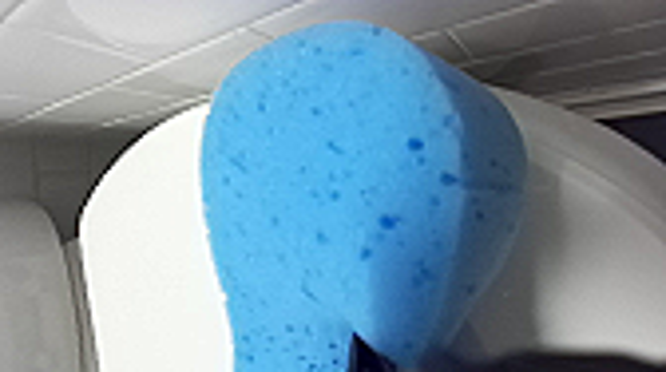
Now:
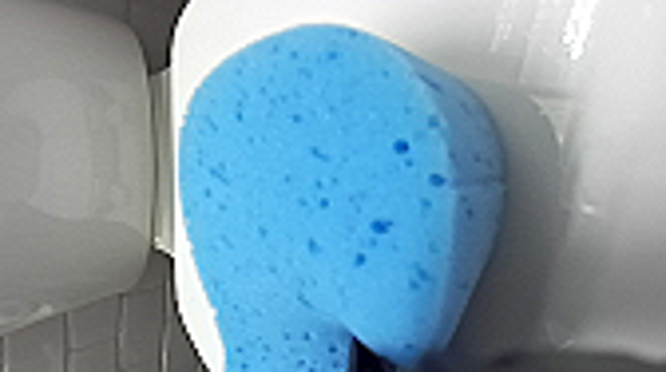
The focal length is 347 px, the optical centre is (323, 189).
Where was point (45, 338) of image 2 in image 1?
out of view
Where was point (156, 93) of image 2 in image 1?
[72, 254]
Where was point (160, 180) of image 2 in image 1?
[85, 332]
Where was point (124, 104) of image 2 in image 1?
[42, 274]
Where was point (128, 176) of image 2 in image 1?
[52, 338]
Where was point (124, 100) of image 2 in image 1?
[41, 270]
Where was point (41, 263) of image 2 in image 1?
out of view
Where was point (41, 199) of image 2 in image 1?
out of view
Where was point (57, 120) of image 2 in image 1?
out of view
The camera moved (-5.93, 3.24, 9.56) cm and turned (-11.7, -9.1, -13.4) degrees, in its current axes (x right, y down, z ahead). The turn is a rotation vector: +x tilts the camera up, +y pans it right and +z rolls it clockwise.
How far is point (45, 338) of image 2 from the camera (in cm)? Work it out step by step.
Match in image 1: out of view, so can't triangulate
Depth ≈ 55.2 cm
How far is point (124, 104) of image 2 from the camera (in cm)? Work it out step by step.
Match in image 1: (42, 274)
Lens distortion: small
With the camera's turn undone = (42, 274) rotated by (11.7, 9.1, 13.4) degrees = (123, 144)
Parallax in y = 144 - 104 = 40 px
Pixels from centre = 144 - 189 = -45 px
Depth = (focal length × move down - pixels from centre × move ahead) / parallax = (347 × 3.24 - (-45) × 9.56) / 40 = (1124.28 - (-430.2)) / 40 = 1554.48 / 40 = 38.9 cm
